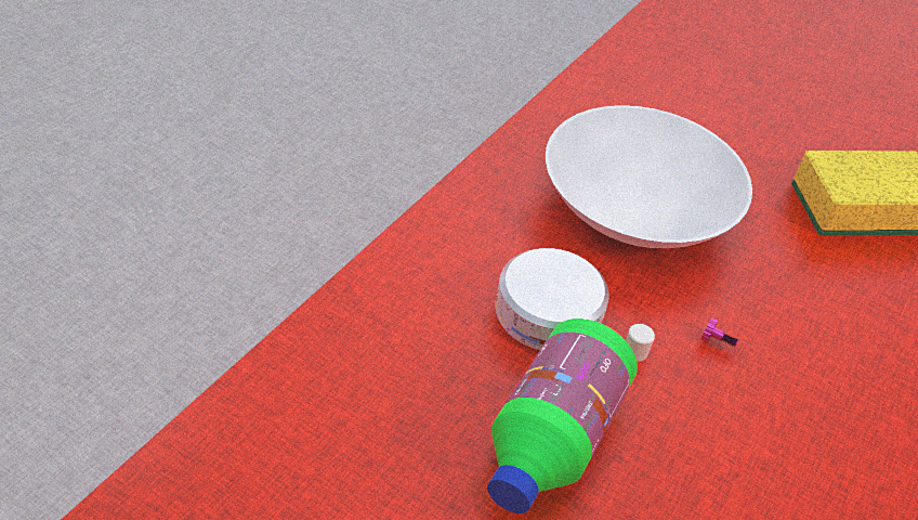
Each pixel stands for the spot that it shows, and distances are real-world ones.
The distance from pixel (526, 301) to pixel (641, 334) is 91 millimeters.
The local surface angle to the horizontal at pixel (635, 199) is 0°.
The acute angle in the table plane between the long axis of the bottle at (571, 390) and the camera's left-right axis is 61°.
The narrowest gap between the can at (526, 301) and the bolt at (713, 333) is 78 millimeters.
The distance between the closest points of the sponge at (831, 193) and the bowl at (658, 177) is 69 millimeters.
